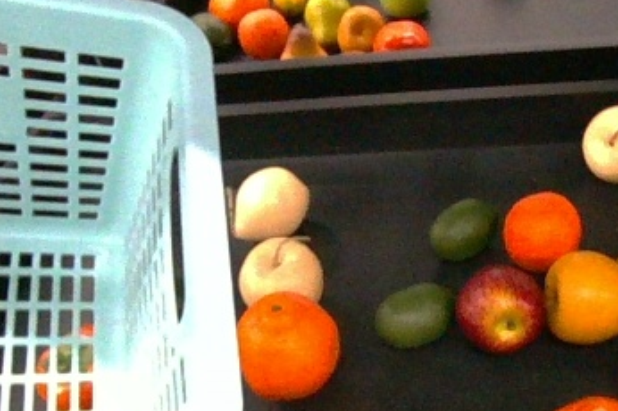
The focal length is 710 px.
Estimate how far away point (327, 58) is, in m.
0.945
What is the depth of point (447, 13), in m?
1.132
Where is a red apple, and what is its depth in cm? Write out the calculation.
Position in the image: (501, 304)
Edges: (456, 309), (543, 309)
Apparent size = 543 - 456 = 87 px
True size ≈ 7.7 cm
Depth = focal length · true size / apparent size = 710 · 7.7 / 87 = 62.8 cm
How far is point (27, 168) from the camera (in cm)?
45.9
